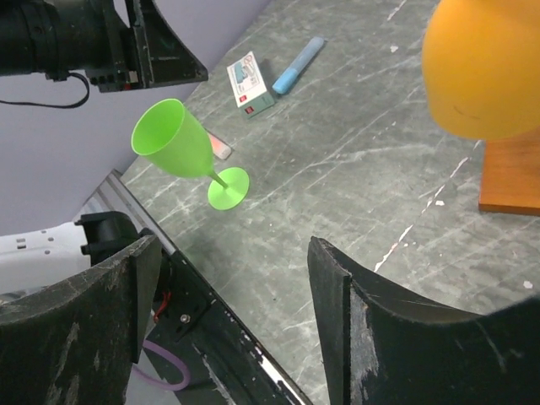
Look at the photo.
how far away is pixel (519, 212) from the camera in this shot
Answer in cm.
around 37.3cm
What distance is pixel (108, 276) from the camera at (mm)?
around 97mm
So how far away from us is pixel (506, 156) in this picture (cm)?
around 38.9cm
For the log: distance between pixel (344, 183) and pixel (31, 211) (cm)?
around 57.7cm
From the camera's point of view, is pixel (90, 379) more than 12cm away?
nope
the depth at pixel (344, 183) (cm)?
around 48.2cm
